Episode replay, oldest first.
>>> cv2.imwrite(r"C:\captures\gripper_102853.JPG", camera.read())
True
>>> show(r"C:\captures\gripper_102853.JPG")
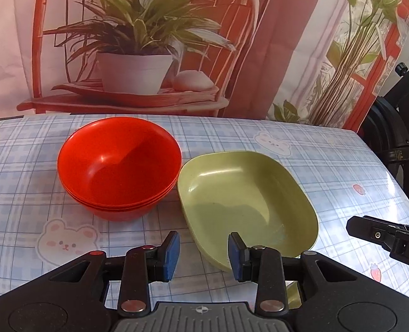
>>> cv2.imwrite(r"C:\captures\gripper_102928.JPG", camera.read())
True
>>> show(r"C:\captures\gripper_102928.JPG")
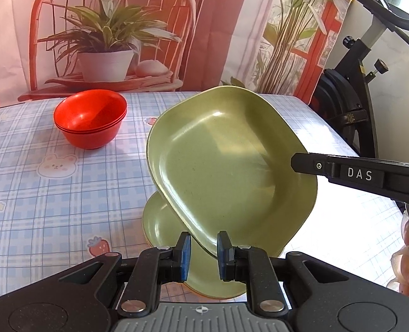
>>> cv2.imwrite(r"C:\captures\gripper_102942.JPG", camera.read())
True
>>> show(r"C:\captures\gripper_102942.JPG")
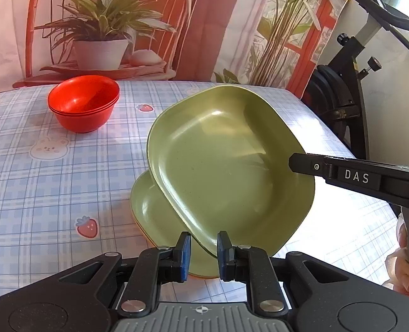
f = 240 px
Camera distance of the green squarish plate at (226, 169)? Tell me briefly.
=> Depth: 21.1 centimeters.
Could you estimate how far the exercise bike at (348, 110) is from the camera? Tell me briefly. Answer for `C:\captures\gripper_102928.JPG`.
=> Its depth is about 77.0 centimeters.
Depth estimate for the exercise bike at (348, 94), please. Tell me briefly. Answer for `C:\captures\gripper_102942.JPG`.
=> 75.3 centimeters, roughly.
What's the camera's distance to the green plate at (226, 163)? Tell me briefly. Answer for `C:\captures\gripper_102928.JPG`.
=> About 21.2 centimeters from the camera.
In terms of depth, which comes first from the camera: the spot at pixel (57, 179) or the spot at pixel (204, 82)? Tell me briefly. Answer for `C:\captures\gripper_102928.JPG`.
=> The spot at pixel (57, 179) is closer to the camera.
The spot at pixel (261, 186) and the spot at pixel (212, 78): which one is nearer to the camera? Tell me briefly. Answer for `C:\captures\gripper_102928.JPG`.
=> I'd say the spot at pixel (261, 186).
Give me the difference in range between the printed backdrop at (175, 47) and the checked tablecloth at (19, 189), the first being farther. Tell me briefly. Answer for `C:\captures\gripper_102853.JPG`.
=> 18.6 centimeters more distance.
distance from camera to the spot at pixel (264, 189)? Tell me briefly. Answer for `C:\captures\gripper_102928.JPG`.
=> It's 21.7 centimeters away.
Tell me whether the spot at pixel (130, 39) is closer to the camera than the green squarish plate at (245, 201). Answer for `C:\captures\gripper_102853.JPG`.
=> no
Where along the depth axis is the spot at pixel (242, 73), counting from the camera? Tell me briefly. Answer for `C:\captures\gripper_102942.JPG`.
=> It's 72.7 centimeters away.
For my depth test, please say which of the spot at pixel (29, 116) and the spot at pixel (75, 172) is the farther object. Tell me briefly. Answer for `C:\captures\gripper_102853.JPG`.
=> The spot at pixel (29, 116).
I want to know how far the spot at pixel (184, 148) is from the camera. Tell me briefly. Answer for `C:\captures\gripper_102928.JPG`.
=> About 20.1 centimeters.
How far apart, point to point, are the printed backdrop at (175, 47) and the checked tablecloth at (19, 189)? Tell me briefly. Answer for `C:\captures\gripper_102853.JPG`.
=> The distance is about 35.2 centimeters.
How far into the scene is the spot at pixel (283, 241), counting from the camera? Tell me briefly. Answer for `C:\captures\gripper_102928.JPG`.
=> It's 18.6 centimeters away.
